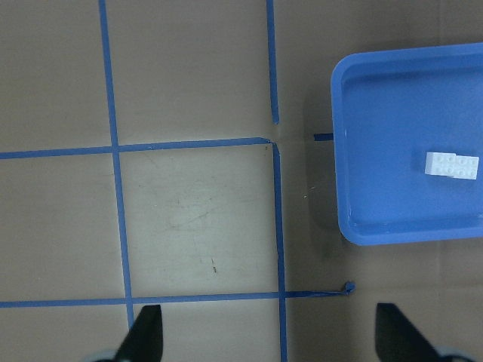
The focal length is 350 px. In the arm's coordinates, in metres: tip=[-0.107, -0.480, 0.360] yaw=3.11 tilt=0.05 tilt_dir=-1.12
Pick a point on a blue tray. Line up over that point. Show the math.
Blue tray: at (408, 103)
Spot straight below the gripper: (259, 203)
Offset right in the image ≈ 0.218 m
Offset up in the image ≈ 0.143 m
Image right, in the arm's axes = (cos(yaw), sin(yaw)) = (cos(3.11), sin(3.11)) = (-1.000, 0.032)
Image up, in the arm's axes = (-sin(yaw), cos(yaw)) = (-0.032, -1.000)
Move = offset right × image right + offset up × image up = 0.218 × (-1.000, 0.032) + 0.143 × (-0.032, -1.000) = (-0.223, -0.136) m
Goal = tip + move = (-0.107, -0.480) + (-0.223, -0.136) = (-0.330, -0.616) m
Length of the move = √((-0.223)² + (-0.136)²) = 0.261 m
Lined up before the move (within 0.02 m)? 0.261 ≥ 0.02, so no
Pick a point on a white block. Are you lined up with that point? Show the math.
White block: at (450, 165)
Spot straight below the gripper: (259, 203)
Offset right in the image ≈ 0.270 m
Offset up in the image ≈ 0.053 m
Image right, in the arm's axes = (cos(yaw), sin(yaw)) = (cos(3.11), sin(3.11)) = (-1.000, 0.032)
Image up, in the arm's axes = (-sin(yaw), cos(yaw)) = (-0.032, -1.000)
Move = offset right × image right + offset up × image up = 0.270 × (-1.000, 0.032) + 0.053 × (-0.032, -1.000) = (-0.272, -0.044) m
Goal = tip + move = (-0.107, -0.480) + (-0.272, -0.044) = (-0.379, -0.524) m
Length of the move = √((-0.272)² + (-0.044)²) = 0.276 m
Lined up (within 0.02 m)? 0.276 ≥ 0.02, so no
